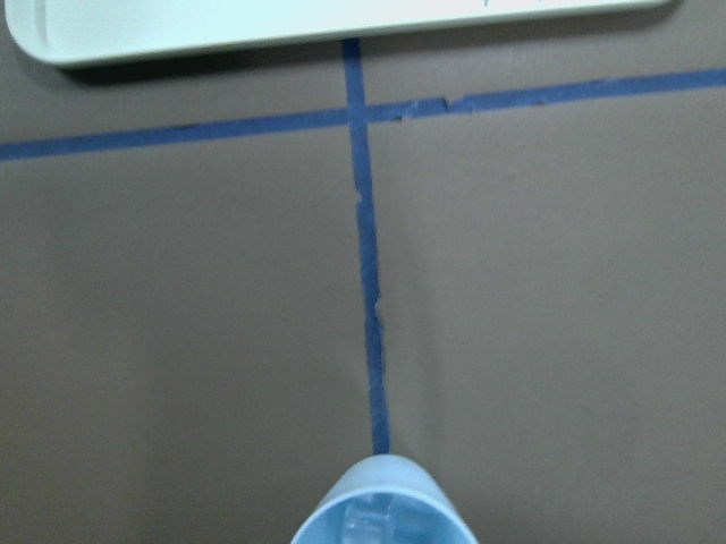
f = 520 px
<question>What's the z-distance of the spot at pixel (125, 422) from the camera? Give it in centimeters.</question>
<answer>About 28.1 cm from the camera.</answer>
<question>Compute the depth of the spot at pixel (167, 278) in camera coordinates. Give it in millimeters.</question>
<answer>It's 285 mm away.</answer>
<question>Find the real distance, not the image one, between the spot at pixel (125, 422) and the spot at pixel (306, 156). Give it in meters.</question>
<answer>Approximately 0.173 m.</answer>
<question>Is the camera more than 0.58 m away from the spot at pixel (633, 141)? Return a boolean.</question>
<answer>false</answer>
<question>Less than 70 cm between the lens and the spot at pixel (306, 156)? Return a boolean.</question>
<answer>true</answer>
